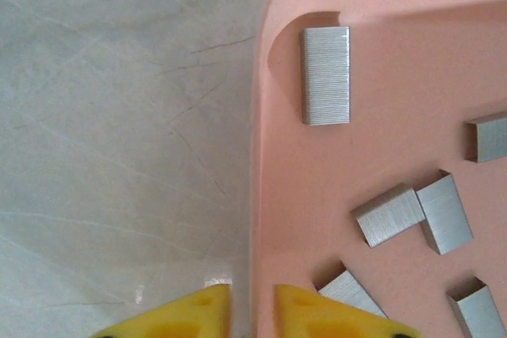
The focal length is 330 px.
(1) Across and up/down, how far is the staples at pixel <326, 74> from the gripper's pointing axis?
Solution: The sideways and vertical offset from the gripper's axis to the staples at pixel <326, 74> is 2.1 cm right and 5.8 cm up.
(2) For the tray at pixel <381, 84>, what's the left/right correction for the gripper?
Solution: Probably 3.8 cm right.
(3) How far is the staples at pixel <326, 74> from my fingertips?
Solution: The fingertips are 6.7 cm from the staples at pixel <326, 74>.
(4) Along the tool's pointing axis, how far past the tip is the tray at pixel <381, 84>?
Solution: 3.1 cm forward.
